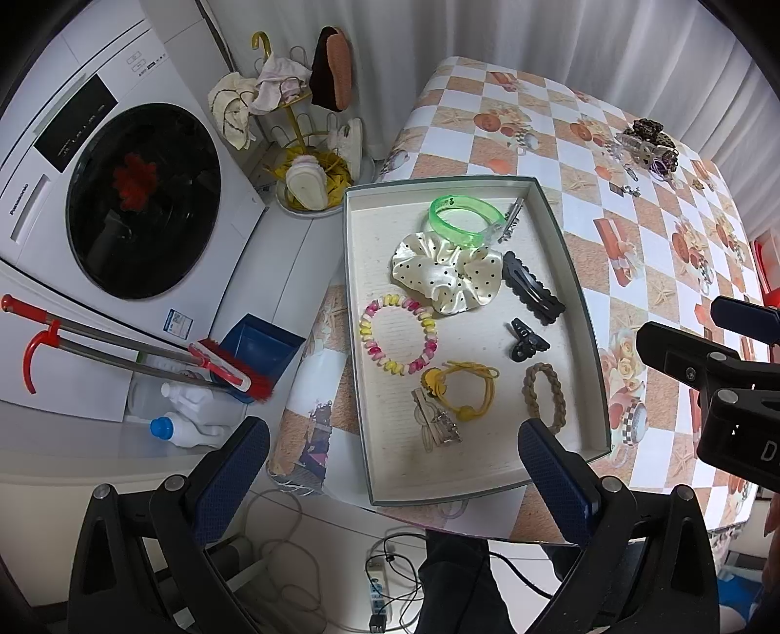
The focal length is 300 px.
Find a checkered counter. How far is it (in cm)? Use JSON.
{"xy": [634, 234], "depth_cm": 28.5}
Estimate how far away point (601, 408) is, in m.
0.211
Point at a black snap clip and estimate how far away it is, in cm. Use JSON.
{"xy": [533, 293], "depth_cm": 26.2}
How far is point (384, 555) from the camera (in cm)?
66.9
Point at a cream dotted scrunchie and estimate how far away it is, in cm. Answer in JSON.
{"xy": [446, 273], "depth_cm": 23.6}
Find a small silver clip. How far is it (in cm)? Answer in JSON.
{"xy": [439, 425], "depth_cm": 24.2}
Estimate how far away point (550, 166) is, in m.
0.320
